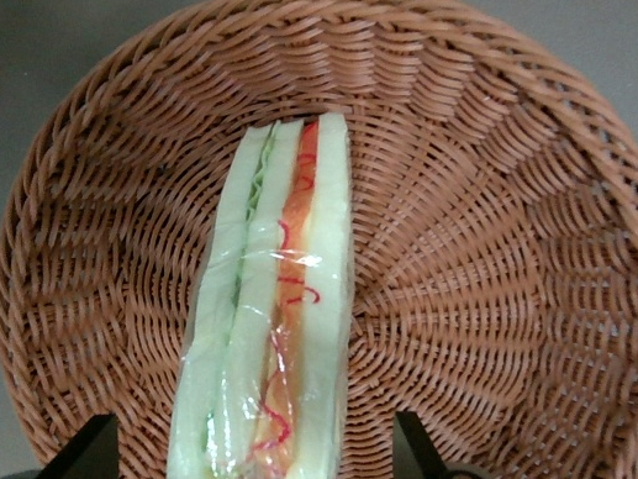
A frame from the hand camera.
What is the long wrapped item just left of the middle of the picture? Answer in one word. Sandwich
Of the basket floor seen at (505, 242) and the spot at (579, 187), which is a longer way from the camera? Farther: the basket floor seen at (505, 242)
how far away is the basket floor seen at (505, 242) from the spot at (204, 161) approx 14.8 centimetres
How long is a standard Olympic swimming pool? 50 metres
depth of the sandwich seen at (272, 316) About 14.8 centimetres from the camera.
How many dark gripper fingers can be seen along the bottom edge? Two fingers
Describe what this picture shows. A sandwich in clear plastic wrap lies in a round brown woven basket on a grey surface, with two dark gripper fingertips at the bottom edge.
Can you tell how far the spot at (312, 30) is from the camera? Somewhere near 18.8 centimetres.
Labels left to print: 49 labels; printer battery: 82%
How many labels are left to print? 49 labels
